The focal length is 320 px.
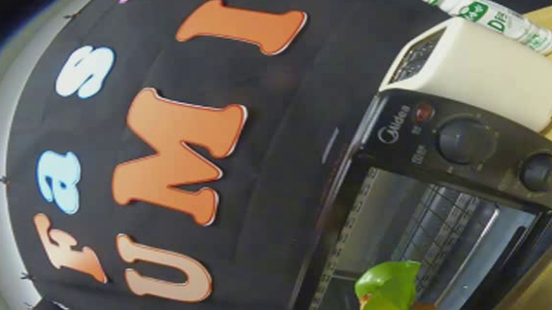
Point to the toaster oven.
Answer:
(469,147)

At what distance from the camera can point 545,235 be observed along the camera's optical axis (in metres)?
0.182

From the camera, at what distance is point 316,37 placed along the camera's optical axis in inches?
25.51

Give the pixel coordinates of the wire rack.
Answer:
[440,229]

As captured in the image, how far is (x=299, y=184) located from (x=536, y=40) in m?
0.569

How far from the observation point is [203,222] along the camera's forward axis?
780 millimetres

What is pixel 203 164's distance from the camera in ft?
2.450

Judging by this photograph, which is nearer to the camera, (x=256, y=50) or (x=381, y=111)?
(x=381, y=111)

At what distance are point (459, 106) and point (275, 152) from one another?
0.545 metres

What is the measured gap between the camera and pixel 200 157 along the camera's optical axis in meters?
0.738

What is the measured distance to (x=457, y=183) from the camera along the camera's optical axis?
19.1 cm

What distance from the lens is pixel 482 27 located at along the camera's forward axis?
0.244 metres

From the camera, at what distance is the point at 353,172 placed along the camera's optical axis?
8.03 inches

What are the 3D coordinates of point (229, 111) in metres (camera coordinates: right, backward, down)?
(-0.108, -0.711, -0.113)

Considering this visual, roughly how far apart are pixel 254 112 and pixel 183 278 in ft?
1.826

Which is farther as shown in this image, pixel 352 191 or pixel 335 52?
pixel 335 52

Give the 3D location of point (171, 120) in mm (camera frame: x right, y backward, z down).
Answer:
(-258, -740, -101)

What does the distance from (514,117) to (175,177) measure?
0.712 m

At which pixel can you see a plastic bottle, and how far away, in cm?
[494,16], 26.4 cm
